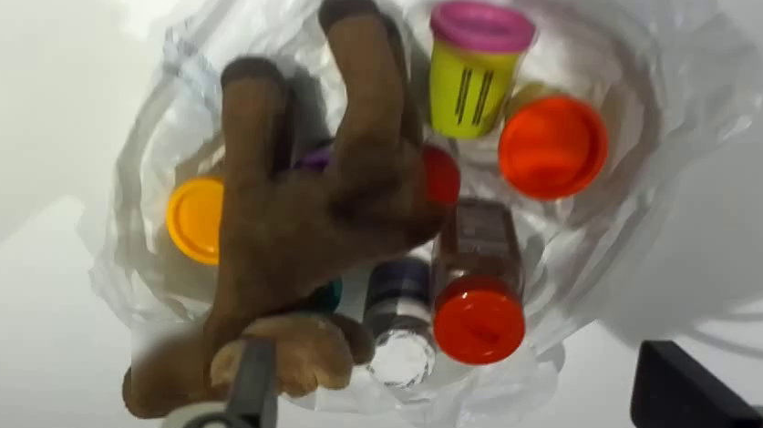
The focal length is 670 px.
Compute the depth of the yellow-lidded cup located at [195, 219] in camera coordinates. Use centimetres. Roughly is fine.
38cm.
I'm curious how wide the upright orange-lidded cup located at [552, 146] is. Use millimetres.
53mm.
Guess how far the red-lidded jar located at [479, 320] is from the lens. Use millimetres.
328mm.
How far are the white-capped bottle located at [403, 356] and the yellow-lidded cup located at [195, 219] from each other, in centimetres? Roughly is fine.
14cm.
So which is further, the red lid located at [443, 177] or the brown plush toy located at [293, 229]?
The red lid.
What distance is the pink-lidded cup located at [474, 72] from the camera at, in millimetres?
323mm.
